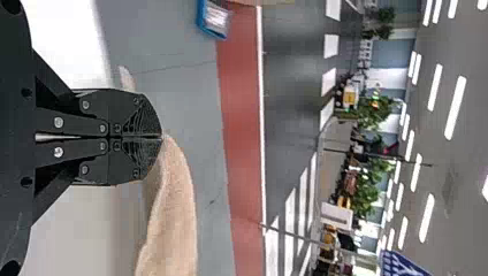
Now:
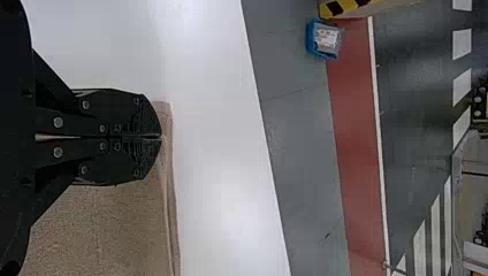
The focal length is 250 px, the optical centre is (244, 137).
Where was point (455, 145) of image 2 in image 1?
[321, 127]
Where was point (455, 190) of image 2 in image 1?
[319, 163]
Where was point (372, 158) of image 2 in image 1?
[255, 134]
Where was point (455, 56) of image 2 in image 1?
[325, 56]
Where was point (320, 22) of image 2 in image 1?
[211, 1]
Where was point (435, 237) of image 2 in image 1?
[302, 200]
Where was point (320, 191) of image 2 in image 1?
[206, 161]
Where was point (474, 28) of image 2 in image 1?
[341, 35]
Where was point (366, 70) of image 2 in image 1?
[253, 55]
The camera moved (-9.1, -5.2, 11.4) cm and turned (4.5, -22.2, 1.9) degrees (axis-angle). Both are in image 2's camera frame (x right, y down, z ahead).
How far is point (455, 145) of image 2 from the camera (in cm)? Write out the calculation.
Match in image 1: (321, 127)
Lens distortion: small
Corrected for the turn = (321, 127) rotated by (-4.5, 22.2, -1.9) degrees = (449, 142)
Disparity in x = 449 - 455 = -6 px, too small to triangulate
Depth by eye: about 539.9 cm
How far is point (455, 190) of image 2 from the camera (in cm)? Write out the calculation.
Match in image 1: (319, 163)
Lens distortion: small
Corrected for the turn = (319, 163) rotated by (-4.5, 22.2, -1.9) degrees = (449, 187)
Disparity in x = 449 - 455 = -6 px, too small to triangulate
Depth by eye: about 543.1 cm
